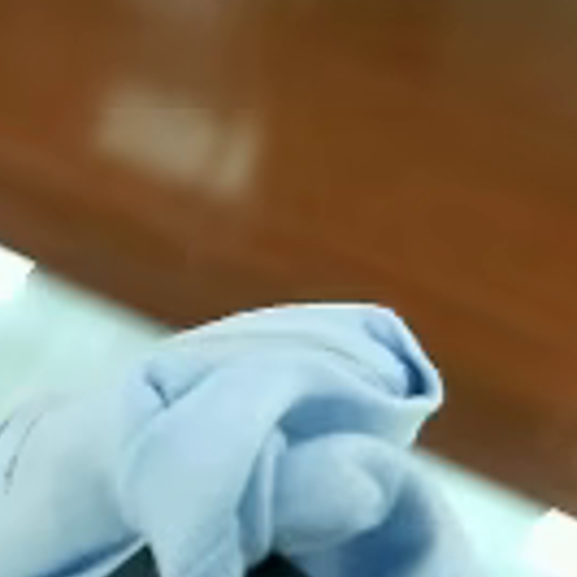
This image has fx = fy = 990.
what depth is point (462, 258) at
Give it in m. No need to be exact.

0.81

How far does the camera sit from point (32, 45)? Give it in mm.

894

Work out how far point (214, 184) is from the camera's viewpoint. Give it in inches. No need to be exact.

32

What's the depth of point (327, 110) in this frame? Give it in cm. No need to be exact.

90

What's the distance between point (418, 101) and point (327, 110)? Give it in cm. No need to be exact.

9

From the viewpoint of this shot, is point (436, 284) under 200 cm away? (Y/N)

Y

